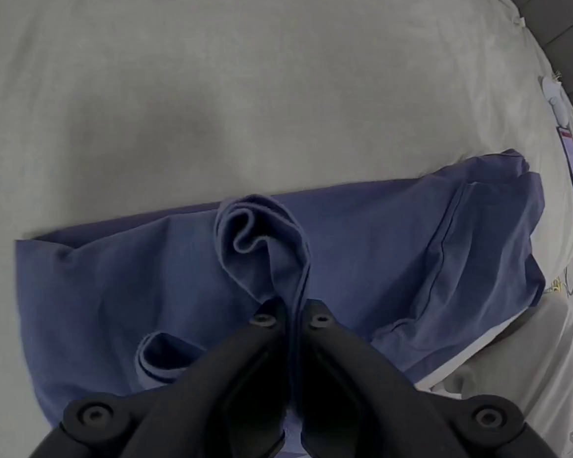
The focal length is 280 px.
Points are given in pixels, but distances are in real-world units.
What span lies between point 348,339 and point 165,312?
10.6cm

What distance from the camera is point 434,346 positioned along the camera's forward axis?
0.611 ft

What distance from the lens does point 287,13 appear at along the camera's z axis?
8.95 inches

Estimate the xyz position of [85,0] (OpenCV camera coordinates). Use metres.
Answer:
(-0.203, -0.209, 0.159)

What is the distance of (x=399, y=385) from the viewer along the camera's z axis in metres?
0.062

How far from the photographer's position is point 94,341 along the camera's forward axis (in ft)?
0.434

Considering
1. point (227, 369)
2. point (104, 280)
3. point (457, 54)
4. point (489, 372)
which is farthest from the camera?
point (489, 372)

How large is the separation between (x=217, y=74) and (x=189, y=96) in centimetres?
3.2

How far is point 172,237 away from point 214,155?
69 millimetres

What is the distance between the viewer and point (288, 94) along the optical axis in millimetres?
212

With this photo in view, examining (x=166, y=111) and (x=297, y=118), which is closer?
(x=166, y=111)

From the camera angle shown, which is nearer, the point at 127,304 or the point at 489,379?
the point at 127,304

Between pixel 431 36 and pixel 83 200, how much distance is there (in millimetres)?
457

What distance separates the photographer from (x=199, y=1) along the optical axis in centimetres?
19.8

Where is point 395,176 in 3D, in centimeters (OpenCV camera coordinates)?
(9.8, -4.5, 23.5)

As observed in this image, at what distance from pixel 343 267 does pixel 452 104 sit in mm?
265

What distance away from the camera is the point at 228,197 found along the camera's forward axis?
0.185 meters

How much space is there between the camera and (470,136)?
0.939 ft

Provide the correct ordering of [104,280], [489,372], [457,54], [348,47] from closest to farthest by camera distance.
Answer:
[104,280] < [348,47] < [457,54] < [489,372]

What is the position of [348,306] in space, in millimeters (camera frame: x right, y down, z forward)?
(42, 54, 186)

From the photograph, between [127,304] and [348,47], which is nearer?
[127,304]

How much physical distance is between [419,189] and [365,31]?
20.3cm

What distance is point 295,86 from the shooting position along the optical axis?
215 mm
